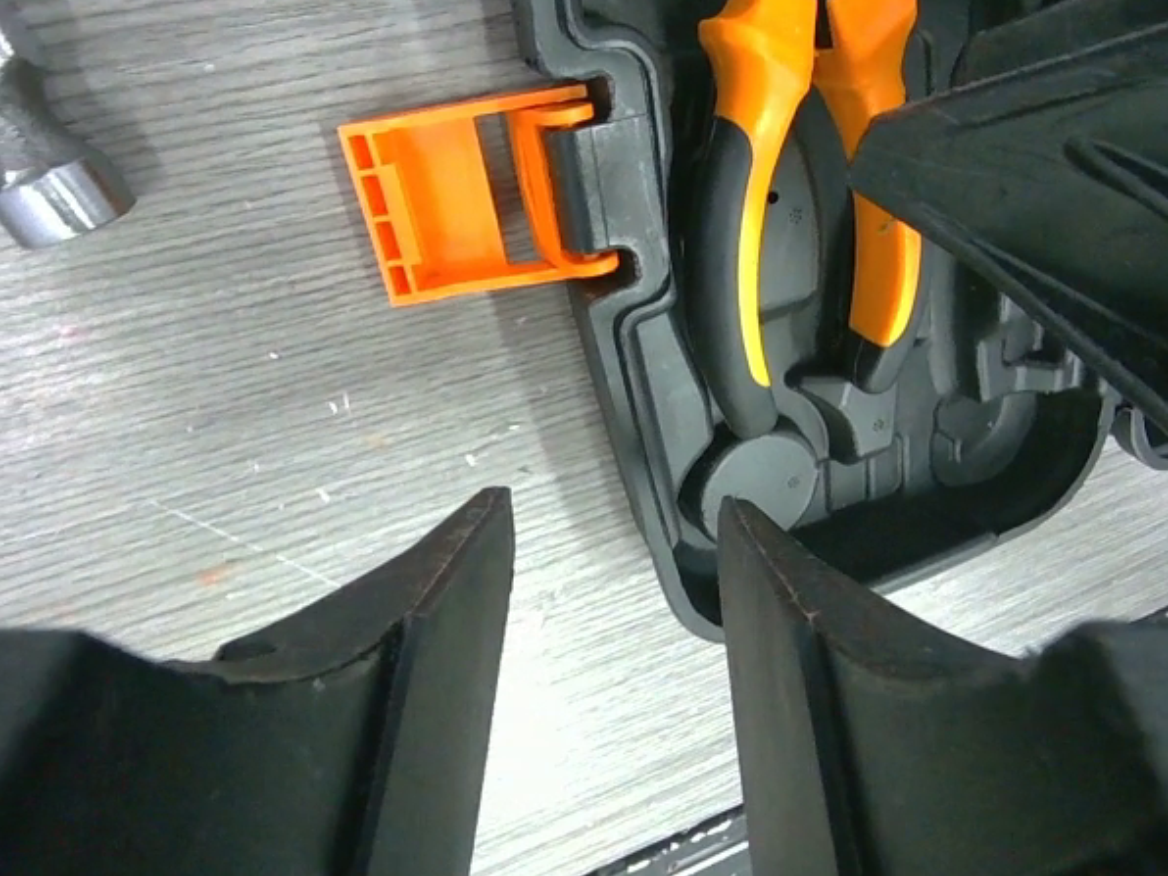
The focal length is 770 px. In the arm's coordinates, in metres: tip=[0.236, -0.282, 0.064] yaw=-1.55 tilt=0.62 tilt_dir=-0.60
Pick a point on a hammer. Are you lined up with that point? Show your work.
Hammer: at (59, 191)
Spot straight below the gripper: (539, 420)
Error right in the image ≈ -0.085 m
Error up in the image ≈ 0.059 m
Image right, in the arm's axes = (cos(yaw), sin(yaw)) = (cos(-1.55), sin(-1.55)) = (0.021, -1.000)
Image up, in the arm's axes = (-sin(yaw), cos(yaw)) = (1.000, 0.021)
Move = error right × image right + error up × image up = -0.085 × (0.021, -1.000) + 0.059 × (1.000, 0.021) = (0.057, 0.086) m
Goal = tip + move = (0.236, -0.282) + (0.057, 0.086) = (0.293, -0.196) m
Distance to move = √(0.057² + 0.086²) = 0.103 m
Lined up (within 0.02 m)? 0.103 ≥ 0.02, so no
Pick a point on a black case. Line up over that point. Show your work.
Black case: at (929, 471)
Spot straight below the gripper: (539, 420)
Error right in the image ≈ 0.120 m
Error up in the image ≈ -0.031 m
Image right, in the arm's axes = (cos(yaw), sin(yaw)) = (cos(-1.55), sin(-1.55)) = (0.021, -1.000)
Image up, in the arm's axes = (-sin(yaw), cos(yaw)) = (1.000, 0.021)
Move = error right × image right + error up × image up = 0.120 × (0.021, -1.000) + (-0.031) × (1.000, 0.021) = (-0.028, -0.121) m
Goal = tip + move = (0.236, -0.282) + (-0.028, -0.121) = (0.208, -0.403) m
Distance to move = √((-0.028)² + (-0.121)²) = 0.124 m
Lined up to begin with (within 0.02 m)? 0.124 ≥ 0.02, so no
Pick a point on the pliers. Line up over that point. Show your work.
Pliers: at (761, 44)
Spot straight below the gripper: (539, 420)
Error right in the image ≈ 0.031 m
Error up in the image ≈ 0.083 m
Image right, in the arm's axes = (cos(yaw), sin(yaw)) = (cos(-1.55), sin(-1.55)) = (0.021, -1.000)
Image up, in the arm's axes = (-sin(yaw), cos(yaw)) = (1.000, 0.021)
Move = error right × image right + error up × image up = 0.031 × (0.021, -1.000) + 0.083 × (1.000, 0.021) = (0.084, -0.029) m
Goal = tip + move = (0.236, -0.282) + (0.084, -0.029) = (0.320, -0.311) m
Distance to move = √(0.084² + (-0.029)²) = 0.089 m
Lined up to begin with (within 0.02 m)? 0.089 ≥ 0.02, so no
